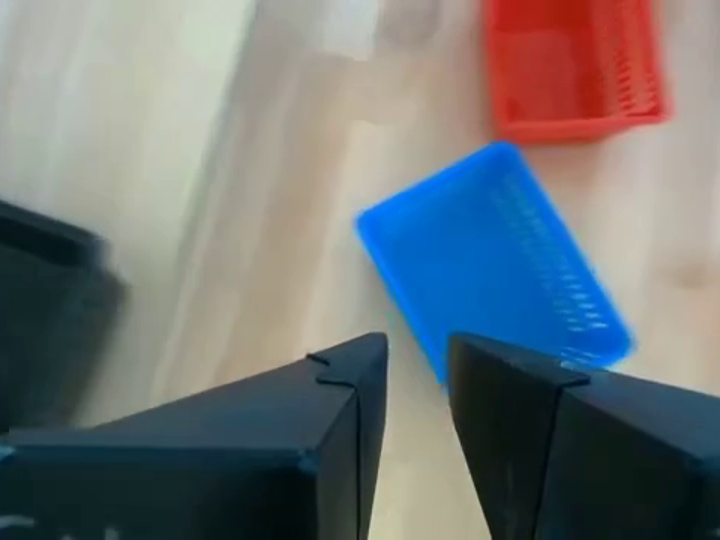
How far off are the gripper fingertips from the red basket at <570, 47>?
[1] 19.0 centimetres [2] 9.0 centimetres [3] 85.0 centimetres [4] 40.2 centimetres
4

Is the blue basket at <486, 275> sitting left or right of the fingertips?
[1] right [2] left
1

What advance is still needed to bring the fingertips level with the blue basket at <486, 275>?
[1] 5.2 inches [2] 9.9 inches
2

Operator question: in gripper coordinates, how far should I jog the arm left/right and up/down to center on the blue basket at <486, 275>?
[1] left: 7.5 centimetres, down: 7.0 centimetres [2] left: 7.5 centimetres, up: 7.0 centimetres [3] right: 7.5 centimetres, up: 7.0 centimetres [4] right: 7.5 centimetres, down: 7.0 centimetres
4

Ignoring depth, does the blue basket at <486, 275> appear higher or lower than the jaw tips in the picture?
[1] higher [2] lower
1

